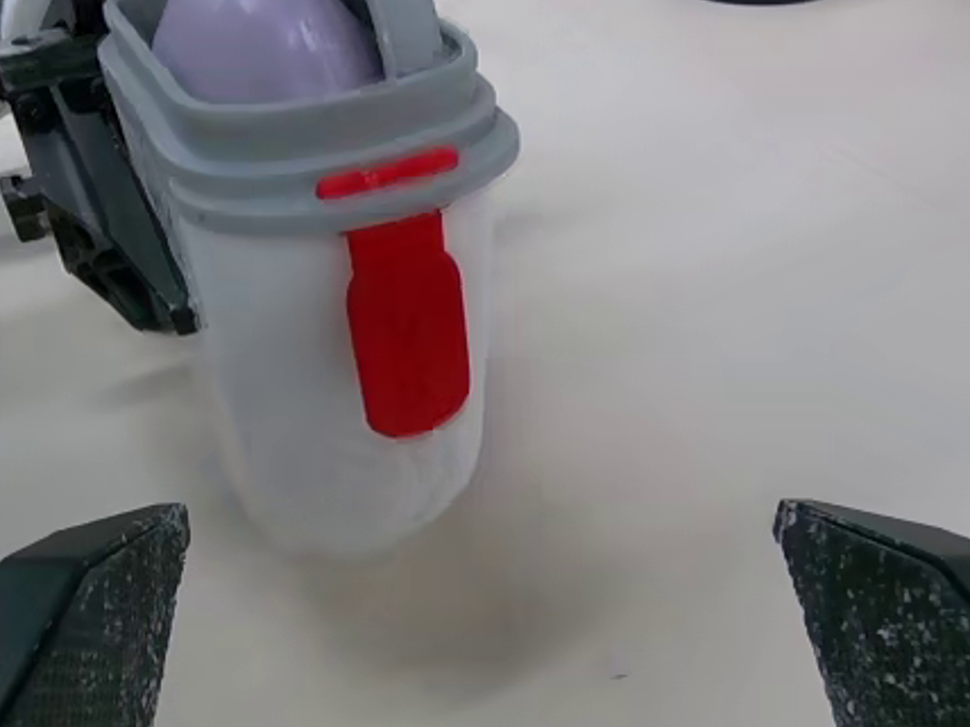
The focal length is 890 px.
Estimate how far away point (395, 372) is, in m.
0.108
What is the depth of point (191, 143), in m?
0.103
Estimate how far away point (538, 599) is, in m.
0.155
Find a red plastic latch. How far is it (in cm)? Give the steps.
Location: (409, 329)
Opposite edges: (392, 223), (426, 431)
Span in pixels = √((426 - 392)² + (431 - 223)²) = 211 px
True span ≈ 2.6 cm
Depth = focal length · true span / span in pixels = 890 · 2.6 / 211 = 11.0 cm
